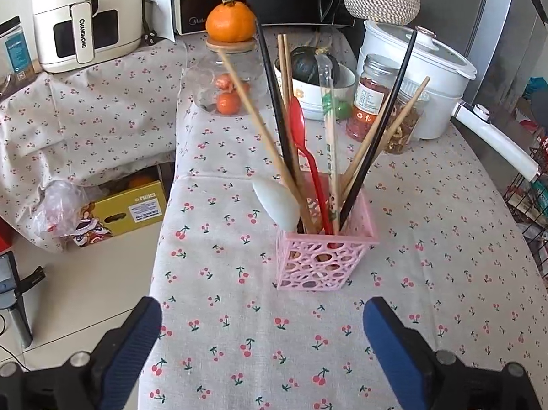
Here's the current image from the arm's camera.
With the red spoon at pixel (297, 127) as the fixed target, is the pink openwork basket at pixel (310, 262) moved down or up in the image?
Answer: up
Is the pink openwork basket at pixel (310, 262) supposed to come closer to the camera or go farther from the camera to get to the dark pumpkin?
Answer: farther
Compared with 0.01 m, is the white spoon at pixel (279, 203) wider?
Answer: yes
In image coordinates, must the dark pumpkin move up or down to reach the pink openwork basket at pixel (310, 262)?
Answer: down
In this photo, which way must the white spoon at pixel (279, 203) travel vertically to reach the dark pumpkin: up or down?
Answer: up
